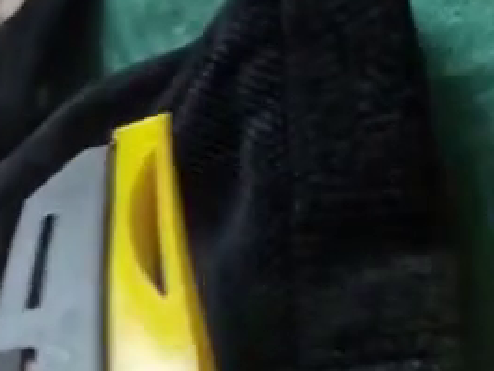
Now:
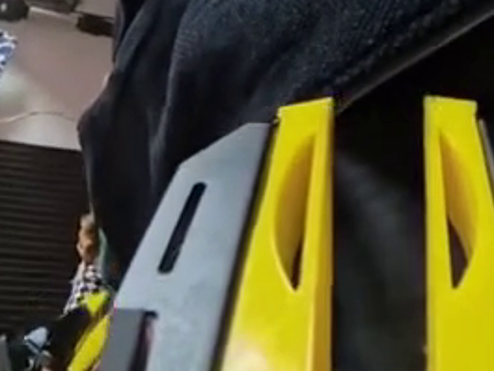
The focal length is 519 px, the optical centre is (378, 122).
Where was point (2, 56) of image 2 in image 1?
out of view
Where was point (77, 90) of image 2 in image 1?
out of view
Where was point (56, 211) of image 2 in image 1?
out of view
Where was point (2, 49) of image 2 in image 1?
out of view
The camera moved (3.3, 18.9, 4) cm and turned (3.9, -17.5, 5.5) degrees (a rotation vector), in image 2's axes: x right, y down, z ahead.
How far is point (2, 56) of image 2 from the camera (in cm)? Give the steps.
In image 1: out of view, so can't triangulate
Estimated depth ~ 190.9 cm
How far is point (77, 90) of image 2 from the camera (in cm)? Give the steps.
In image 1: out of view, so can't triangulate
Estimated depth ~ 209.2 cm
